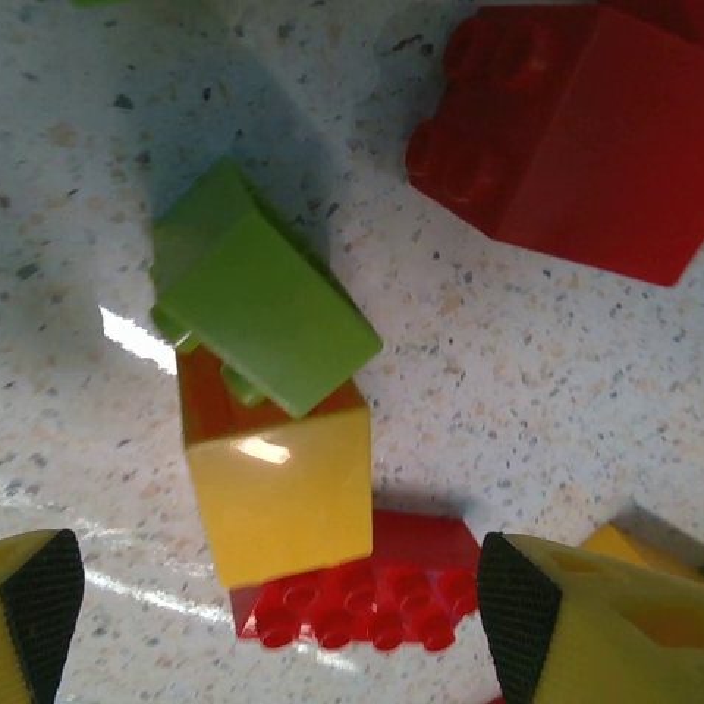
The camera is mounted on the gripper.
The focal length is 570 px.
**Question:** Tell me how to nudge the arm so it's aiming right at the green brick at pixel (264, 301). I need it in inches.
**Answer:** 0.1 inches to the left and 1.7 inches up

**Question:** How far forward is the yellow brick at pixel (279, 500), measured from the fingertips along where the gripper points in inches?
**Answer:** approx. 0.4 inches

**Question:** Tell me the along-axis distance from the gripper's tips to the green brick at pixel (264, 301). I need it in inches.
**Answer:** approx. 0.3 inches

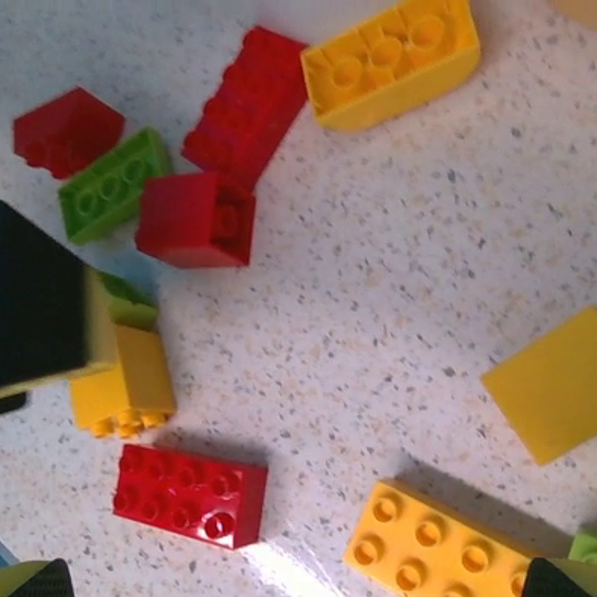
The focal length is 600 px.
**Question:** How far forward is the orange-yellow oblong brick, measured from the fingertips along where the gripper points in inches?
**Answer:** approx. 2.9 inches

